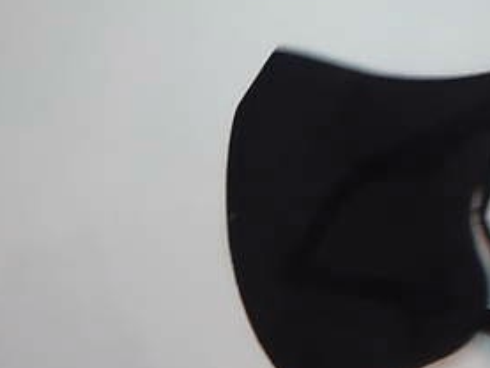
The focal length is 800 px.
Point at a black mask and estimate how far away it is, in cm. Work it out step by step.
Location: (361, 174)
Opposite edges: (394, 77), (422, 364)
Span in the image = √((422 − 394)² + (364 − 77)²) = 288 px
Actual span ≈ 9.9 cm
Distance from the camera = focal length × actual span ÷ span in the image = 800 × 9.9 ÷ 288 = 27.5 cm
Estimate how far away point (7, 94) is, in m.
0.342
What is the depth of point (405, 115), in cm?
28.3
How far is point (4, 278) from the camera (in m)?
0.310
